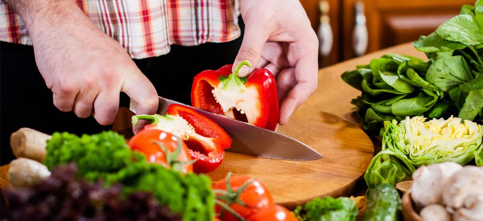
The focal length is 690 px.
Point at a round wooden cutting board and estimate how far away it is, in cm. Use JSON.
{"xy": [309, 173], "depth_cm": 70.3}
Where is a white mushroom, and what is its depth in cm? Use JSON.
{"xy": [431, 182], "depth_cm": 55.5}
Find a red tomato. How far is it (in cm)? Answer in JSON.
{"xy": [157, 151], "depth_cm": 55.8}
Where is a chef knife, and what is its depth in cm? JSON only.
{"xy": [251, 137], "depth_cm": 73.2}
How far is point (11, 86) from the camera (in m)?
0.825
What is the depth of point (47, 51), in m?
0.716
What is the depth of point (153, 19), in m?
0.827
